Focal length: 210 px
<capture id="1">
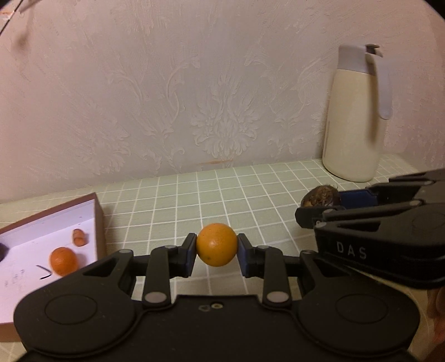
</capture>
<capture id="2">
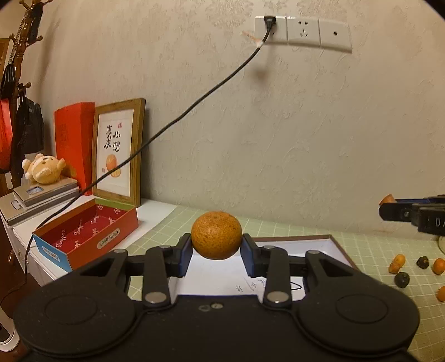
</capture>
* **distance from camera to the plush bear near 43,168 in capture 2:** 585 millimeters
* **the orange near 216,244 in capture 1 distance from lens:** 134 millimeters
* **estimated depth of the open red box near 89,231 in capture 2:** 476 millimeters
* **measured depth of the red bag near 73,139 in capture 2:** 649 millimeters
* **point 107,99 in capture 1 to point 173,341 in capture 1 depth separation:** 295 millimeters
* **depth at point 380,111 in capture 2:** 386 millimeters
